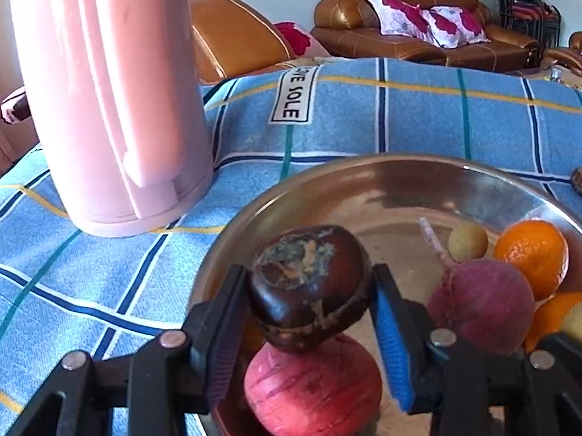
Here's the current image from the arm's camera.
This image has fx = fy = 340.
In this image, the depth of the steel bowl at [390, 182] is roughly 22.5 centimeters.
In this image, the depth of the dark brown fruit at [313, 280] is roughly 10.0 centimeters.
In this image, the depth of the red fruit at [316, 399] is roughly 9.4 centimeters.
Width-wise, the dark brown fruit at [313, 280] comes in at 4.2 centimeters.
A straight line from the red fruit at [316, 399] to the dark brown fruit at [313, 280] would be 4.0 centimeters long.
